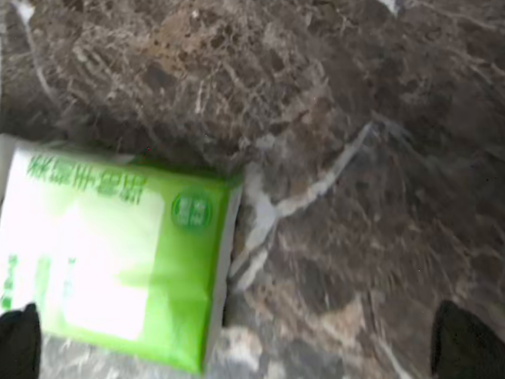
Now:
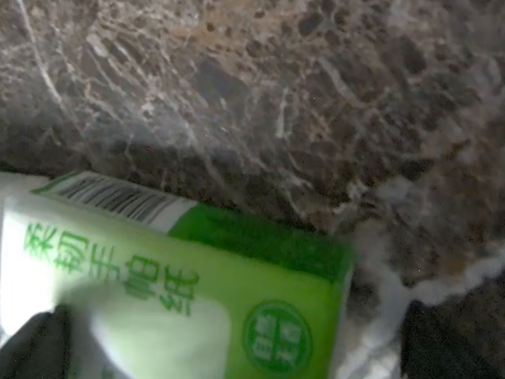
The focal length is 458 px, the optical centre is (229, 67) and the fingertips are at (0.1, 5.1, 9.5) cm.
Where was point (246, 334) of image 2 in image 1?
[173, 209]
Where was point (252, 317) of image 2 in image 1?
[178, 199]
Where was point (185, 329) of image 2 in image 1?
[135, 212]
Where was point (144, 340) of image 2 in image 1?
[108, 224]
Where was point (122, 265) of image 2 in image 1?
[97, 176]
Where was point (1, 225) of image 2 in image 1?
[10, 159]
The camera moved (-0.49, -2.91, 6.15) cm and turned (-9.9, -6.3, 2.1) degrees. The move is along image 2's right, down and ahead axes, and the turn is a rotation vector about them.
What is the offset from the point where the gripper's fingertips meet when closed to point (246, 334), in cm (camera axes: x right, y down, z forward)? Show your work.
Match in image 1: (173, 209)
Lens distortion: small
With the camera's turn undone = (173, 209) rotated by (9.9, 6.3, -2.1) degrees = (228, 126)
Disparity in y = 126 - 334 = -208 px
Pixels from centre = 126 - 67 = 59 px
Depth = (focal length * move down - pixels from centre * move ahead) / disparity = (458 * (-2.91) - 59 * 6.15) / (-208) = (-1332.78 - 362.85) / (-208) = -1695.63 / (-208) = 8.2 cm
Right of the camera ≈ 0.3 cm
Down from the camera ≈ 4.4 cm
From the fingertips = (right, down, depth) - fingertips = (0.3, 4.4, 8.2) - (0.1, 5.1, 9.5) = (0.2, -0.7, -1.3) cm
Would the fingertips close on that exact spot? maybe
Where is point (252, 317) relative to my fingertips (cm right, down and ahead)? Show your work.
Match in image 1: (178, 199)
Lens distortion: small
With the camera's turn undone = (178, 199) rotated by (9.9, 6.3, -2.1) degrees = (233, 117)
Disparity in y = 117 - 317 = -200 px
Pixels from centre = 117 - 67 = 50 px
Depth = (focal length * move down - pixels from centre * move ahead) / disparity = (458 * (-2.91) - 50 * 6.15) / (-200) = (-1332.78 - 307.5) / (-200) = -1640.28 / (-200) = 8.2 cm
Right of the camera ≈ 0.4 cm
Down from the camera ≈ 4.2 cm
From the fingertips = (right, down, depth) - fingertips = (0.4, 4.2, 8.2) - (0.1, 5.1, 9.5) = (0.3, -0.9, -1.3) cm
Would the fingertips close on that exact spot? maybe
